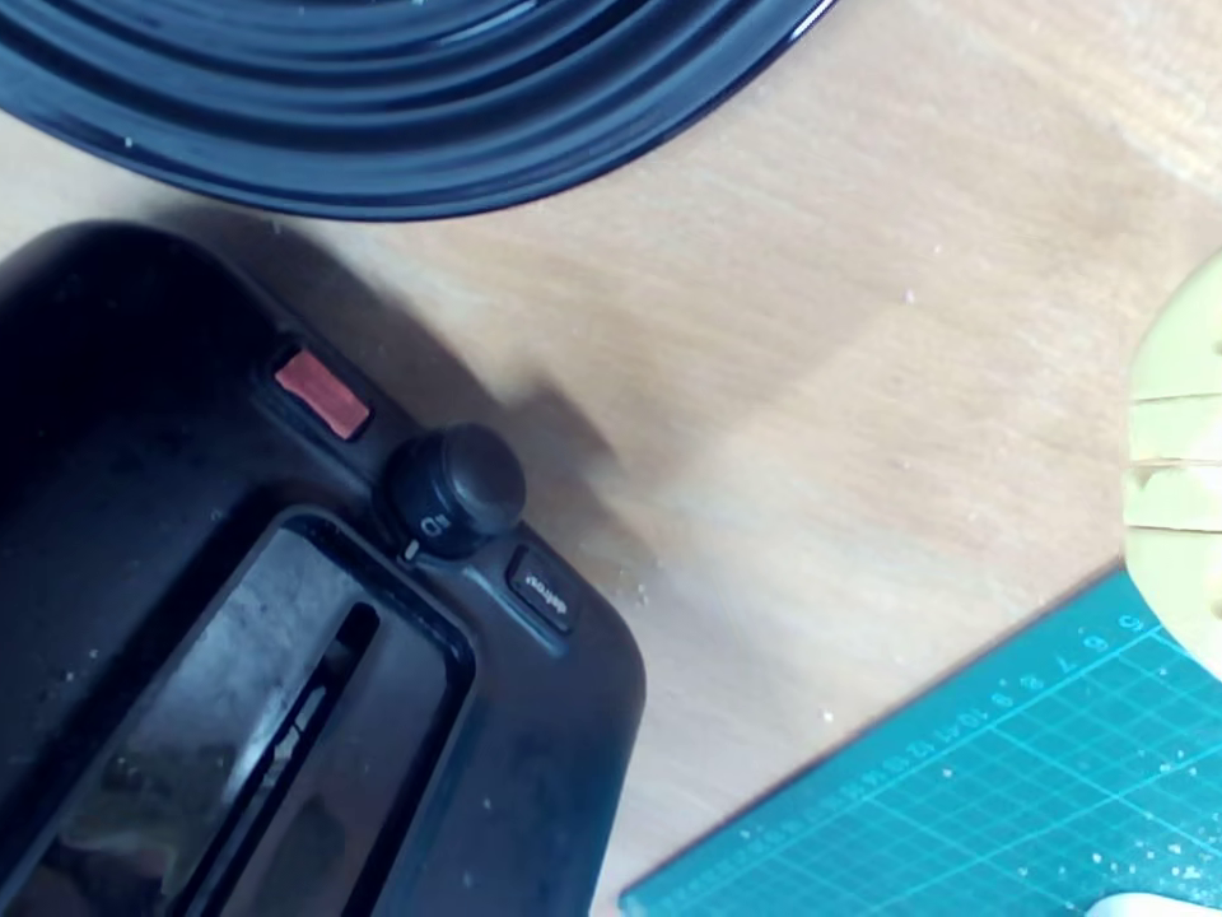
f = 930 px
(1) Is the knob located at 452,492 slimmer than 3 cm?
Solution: Nope
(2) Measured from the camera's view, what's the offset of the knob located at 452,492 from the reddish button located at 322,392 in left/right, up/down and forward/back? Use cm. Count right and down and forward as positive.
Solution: (+3.7, +2.8, -0.2)
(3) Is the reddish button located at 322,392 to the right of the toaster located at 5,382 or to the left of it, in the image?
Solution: right
